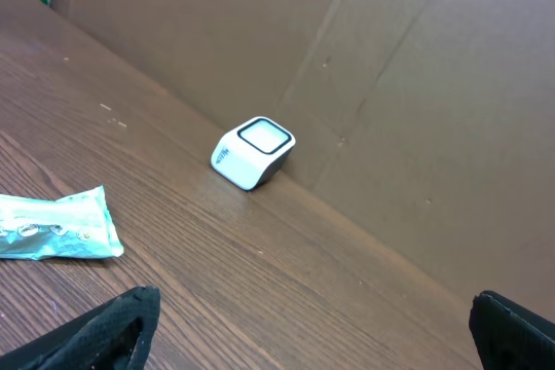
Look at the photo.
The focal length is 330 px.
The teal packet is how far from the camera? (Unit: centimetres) 25.9
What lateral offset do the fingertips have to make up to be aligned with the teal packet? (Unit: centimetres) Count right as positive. -21.6
